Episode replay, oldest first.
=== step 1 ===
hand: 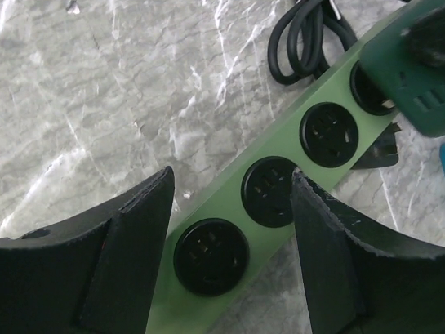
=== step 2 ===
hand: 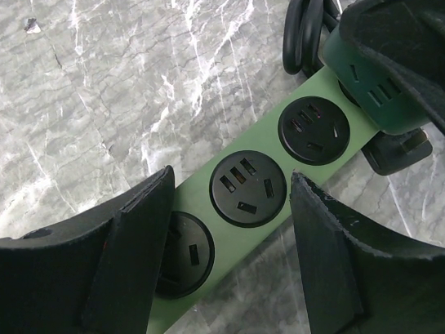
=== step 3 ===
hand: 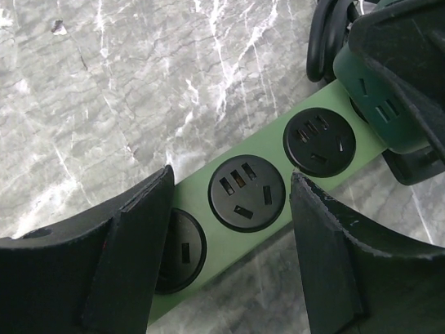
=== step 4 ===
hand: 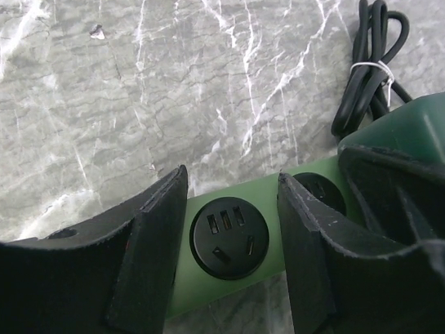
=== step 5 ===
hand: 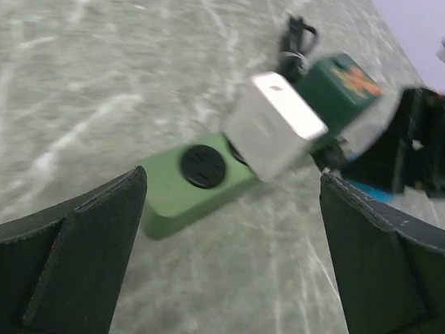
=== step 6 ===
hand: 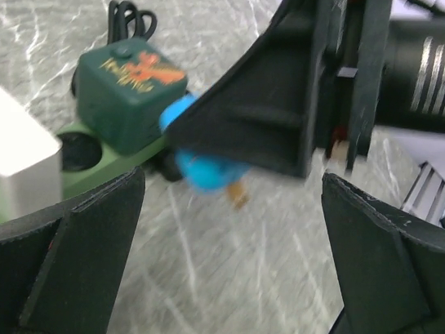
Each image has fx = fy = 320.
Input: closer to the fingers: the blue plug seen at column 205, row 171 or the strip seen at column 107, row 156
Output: The blue plug
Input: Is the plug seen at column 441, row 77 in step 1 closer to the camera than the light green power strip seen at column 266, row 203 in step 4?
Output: Yes
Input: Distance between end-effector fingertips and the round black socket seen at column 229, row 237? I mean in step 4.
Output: 1.1 inches
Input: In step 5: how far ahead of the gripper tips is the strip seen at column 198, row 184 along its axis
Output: 1.3 inches
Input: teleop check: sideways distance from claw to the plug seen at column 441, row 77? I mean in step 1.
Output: Right 3.4 inches
